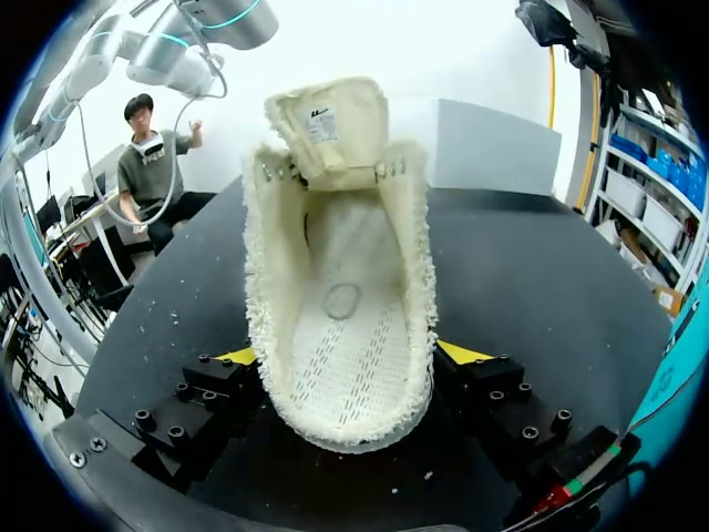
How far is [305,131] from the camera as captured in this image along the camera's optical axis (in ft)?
0.472

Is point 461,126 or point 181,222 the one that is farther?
point 181,222

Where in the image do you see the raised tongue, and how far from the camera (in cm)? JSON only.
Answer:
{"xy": [327, 128], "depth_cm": 14.7}

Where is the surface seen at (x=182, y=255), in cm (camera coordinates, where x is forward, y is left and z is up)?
(21.3, 19.6, 0.8)

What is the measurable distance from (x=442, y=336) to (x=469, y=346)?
0.060 ft

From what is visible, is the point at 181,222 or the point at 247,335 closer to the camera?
the point at 247,335

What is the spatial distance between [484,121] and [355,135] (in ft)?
0.856

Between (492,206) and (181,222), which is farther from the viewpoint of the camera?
(181,222)

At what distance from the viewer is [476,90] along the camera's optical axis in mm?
1107

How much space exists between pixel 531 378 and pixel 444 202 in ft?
0.812

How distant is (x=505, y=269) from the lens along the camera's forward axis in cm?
17.7

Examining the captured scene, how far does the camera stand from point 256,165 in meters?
0.104

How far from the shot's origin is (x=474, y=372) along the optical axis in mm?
67

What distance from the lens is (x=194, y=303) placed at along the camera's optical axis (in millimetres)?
156

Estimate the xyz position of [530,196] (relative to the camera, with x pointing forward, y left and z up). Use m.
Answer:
(0.335, -0.328, 0.123)

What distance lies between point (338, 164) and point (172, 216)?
60.65 inches

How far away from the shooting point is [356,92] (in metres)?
0.129

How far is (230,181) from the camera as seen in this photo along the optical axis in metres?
1.478

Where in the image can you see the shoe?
(345, 277)
